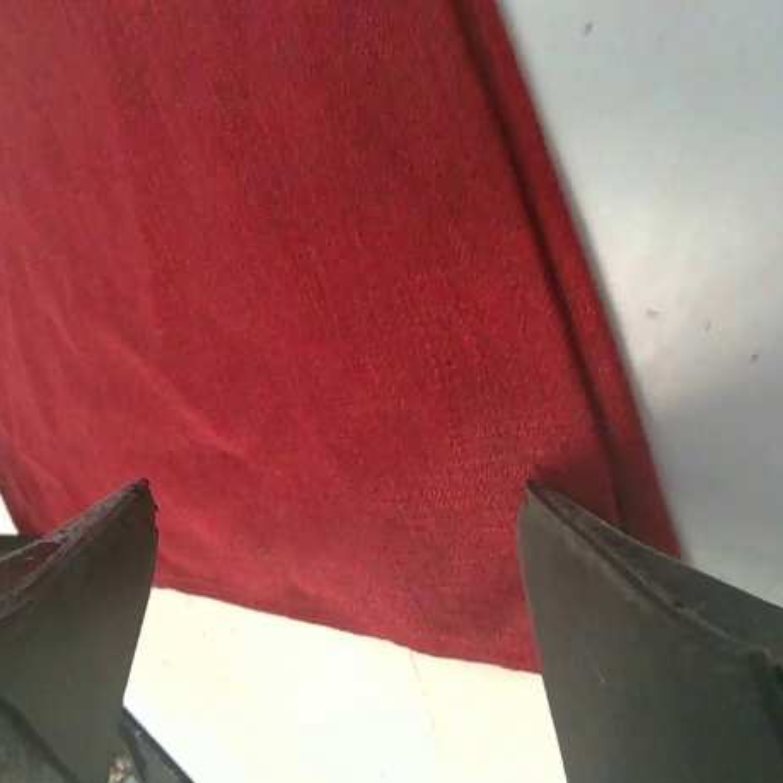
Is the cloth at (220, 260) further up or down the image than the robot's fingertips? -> Up
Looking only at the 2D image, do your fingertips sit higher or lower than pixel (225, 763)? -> Higher
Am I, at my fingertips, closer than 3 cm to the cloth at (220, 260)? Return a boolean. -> False
